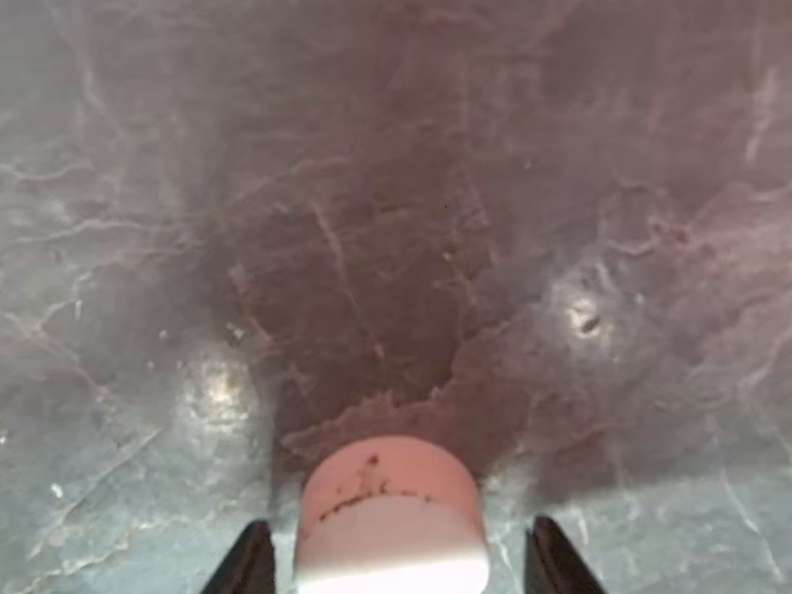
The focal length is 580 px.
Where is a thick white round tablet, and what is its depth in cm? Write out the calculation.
Pixel: (391, 556)
Edges: (296, 540), (486, 540)
Size in pixels = 486 - 296 = 190 px
Physical size ≈ 2.9 cm
Depth = focal length · physical size / size in pixels = 580 · 2.9 / 190 = 8.9 cm
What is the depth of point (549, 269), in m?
0.087
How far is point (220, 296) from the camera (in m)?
0.087
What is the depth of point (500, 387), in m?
0.094
